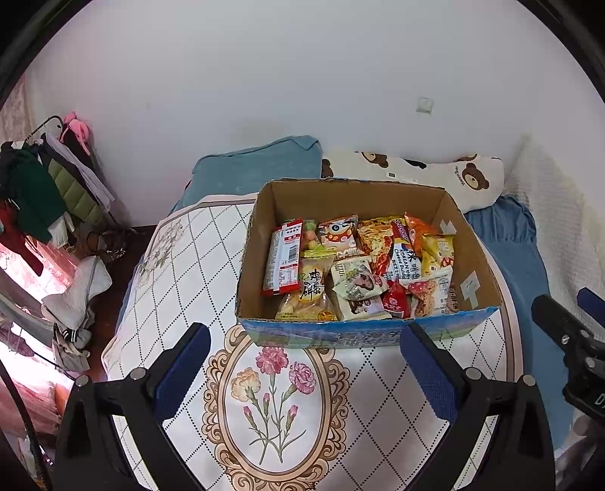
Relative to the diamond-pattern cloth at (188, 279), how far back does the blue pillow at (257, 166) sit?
69.7 centimetres

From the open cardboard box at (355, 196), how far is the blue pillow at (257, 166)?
83.6 centimetres

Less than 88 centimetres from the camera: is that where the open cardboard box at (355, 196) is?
Yes

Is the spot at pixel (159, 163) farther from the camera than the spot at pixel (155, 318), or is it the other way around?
The spot at pixel (159, 163)

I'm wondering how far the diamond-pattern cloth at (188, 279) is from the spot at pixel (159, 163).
125.2 centimetres

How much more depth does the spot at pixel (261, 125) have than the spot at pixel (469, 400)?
97.5 centimetres

